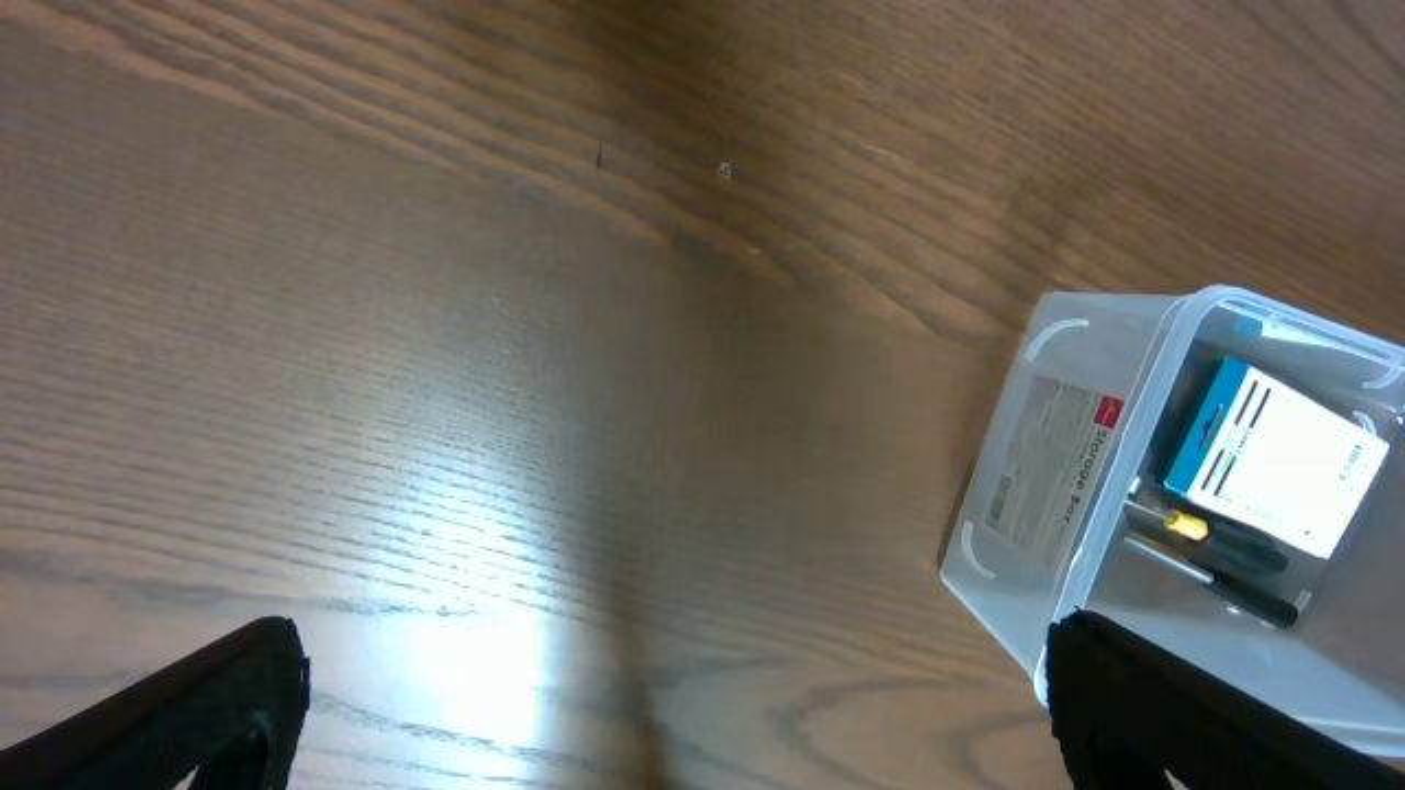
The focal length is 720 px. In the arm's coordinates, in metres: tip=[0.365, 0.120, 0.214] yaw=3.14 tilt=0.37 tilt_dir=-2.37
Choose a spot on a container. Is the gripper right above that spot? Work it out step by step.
Container: pixel (1041, 560)
Where the gripper would land: (567, 372)
Error right in the picture ≈ 0.192 m
Error up in the picture ≈ -0.077 m
Picture right, in the arm's axes = (cos(yaw), sin(yaw)) = (cos(3.14), sin(3.14)) = (-1.000, 0.002)
Picture up, in the arm's axes = (-sin(yaw), cos(yaw)) = (-0.002, -1.000)
Move = error right × picture right + error up × picture up = 0.192 × (-1.000, 0.002) + (-0.077) × (-0.002, -1.000) = (-0.192, 0.077) m
Target = tip + move = (0.365, 0.120) + (-0.192, 0.077) = (0.173, 0.197) m
Distance to move = √((-0.192)² + 0.077²) = 0.207 m
Lined up (within 0.02 m)? 0.207 ≥ 0.02, so no
